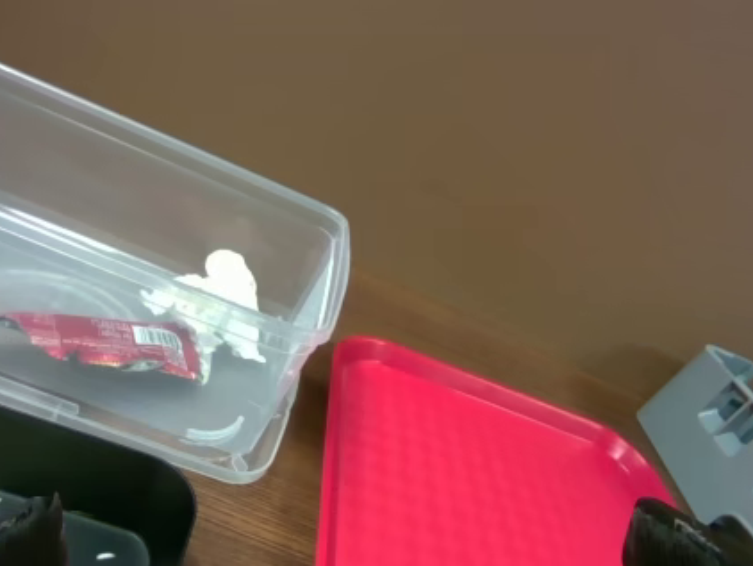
To grasp the white tissue, the jaws have to slide left.
For the fingers to line up with the red wrapper, the hand should shift 150 mm to the left.
